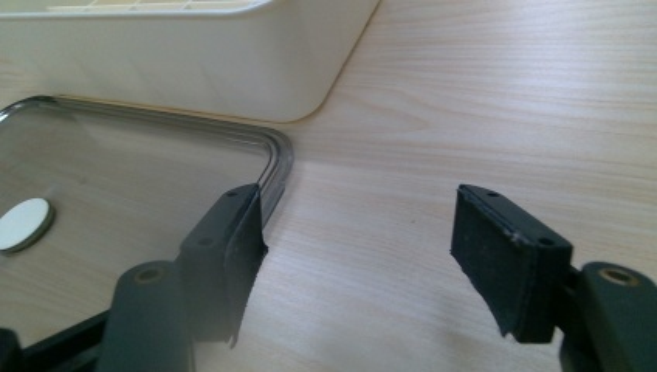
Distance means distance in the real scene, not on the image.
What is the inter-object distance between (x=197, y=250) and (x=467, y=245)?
69 mm

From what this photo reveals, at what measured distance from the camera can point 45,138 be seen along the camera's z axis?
10.32 inches

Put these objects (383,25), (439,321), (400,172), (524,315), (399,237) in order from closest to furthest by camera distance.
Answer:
(524,315), (439,321), (399,237), (400,172), (383,25)

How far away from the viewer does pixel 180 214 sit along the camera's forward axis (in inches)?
7.35

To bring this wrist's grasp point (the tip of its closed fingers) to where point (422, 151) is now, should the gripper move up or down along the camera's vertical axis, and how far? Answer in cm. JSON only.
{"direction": "up", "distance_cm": 2.5}

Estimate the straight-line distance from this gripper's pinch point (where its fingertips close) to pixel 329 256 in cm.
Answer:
5.0

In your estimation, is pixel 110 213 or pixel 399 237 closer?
pixel 399 237

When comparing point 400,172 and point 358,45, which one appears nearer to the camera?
point 400,172

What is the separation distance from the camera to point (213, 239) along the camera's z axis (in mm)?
70

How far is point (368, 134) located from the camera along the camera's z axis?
0.643 ft

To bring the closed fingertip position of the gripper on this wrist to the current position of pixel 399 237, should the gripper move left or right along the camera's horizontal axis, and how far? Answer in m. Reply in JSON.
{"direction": "right", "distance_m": 0.023}

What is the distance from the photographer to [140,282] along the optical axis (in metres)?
0.06

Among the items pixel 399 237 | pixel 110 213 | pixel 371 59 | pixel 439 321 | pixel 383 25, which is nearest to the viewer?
pixel 439 321

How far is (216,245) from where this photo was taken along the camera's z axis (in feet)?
0.22

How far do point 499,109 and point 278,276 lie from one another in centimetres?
14.9

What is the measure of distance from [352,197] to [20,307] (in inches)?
6.98

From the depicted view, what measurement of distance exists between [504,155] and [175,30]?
0.584ft

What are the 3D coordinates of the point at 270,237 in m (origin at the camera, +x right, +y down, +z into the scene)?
(-0.028, 0.026, 0.166)

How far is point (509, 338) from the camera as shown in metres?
0.12

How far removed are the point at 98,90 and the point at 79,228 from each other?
0.12 m

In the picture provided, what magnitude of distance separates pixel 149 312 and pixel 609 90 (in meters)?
0.23

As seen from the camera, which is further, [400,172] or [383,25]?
[383,25]

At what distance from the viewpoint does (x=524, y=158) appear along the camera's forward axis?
0.538 feet

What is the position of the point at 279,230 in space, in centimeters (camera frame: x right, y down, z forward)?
(-2.4, 2.2, 16.8)

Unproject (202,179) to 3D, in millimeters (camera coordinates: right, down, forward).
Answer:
(-75, -4, 200)

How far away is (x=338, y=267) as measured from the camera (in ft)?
0.49

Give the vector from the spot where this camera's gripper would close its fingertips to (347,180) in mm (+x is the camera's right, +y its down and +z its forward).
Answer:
(2, -9, 66)
